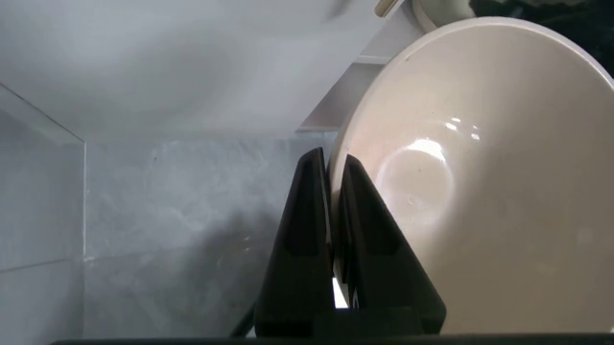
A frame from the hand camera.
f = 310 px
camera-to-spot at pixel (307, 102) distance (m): 0.50
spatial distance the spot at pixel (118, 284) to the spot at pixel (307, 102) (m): 0.55
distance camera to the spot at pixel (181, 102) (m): 0.43
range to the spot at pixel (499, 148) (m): 0.17
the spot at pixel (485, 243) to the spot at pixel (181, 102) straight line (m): 0.40
